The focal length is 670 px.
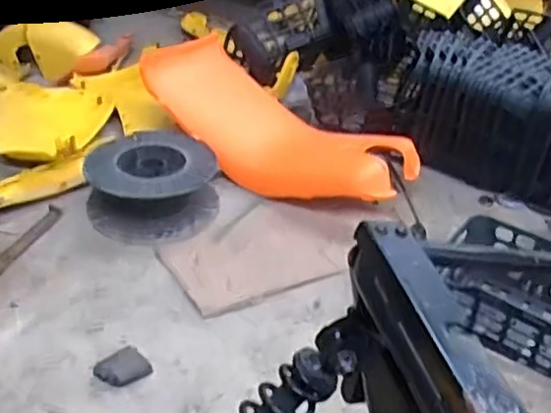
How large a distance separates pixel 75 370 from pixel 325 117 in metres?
0.945

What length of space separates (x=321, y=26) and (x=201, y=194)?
678 millimetres

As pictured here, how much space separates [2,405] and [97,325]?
195 millimetres

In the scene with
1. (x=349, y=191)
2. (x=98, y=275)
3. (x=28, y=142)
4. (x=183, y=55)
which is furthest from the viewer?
(x=183, y=55)

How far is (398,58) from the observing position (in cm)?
190.9

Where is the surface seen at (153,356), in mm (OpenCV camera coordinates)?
(-194, 240, 1089)

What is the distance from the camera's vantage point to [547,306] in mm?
1240

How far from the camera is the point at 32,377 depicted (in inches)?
40.94

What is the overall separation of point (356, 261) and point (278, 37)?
1433 millimetres

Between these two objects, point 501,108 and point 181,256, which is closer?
point 181,256

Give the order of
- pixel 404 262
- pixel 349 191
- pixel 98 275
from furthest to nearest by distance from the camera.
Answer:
1. pixel 349 191
2. pixel 98 275
3. pixel 404 262

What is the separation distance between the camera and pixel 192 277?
125.3 cm

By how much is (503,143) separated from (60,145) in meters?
0.974

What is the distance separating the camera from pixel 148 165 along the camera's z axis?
137.1 centimetres

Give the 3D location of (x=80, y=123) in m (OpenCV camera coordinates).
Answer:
(-0.466, -0.199, 1.633)

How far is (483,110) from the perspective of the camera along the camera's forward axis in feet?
4.844

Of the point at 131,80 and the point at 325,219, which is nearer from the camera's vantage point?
the point at 325,219

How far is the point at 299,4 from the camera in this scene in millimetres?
1868

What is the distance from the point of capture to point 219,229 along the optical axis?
1364mm

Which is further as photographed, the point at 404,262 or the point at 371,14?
the point at 371,14

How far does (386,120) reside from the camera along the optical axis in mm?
1665

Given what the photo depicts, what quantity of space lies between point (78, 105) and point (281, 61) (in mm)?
541

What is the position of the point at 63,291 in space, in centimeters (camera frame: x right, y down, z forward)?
(-36.9, 14.8, 119.2)
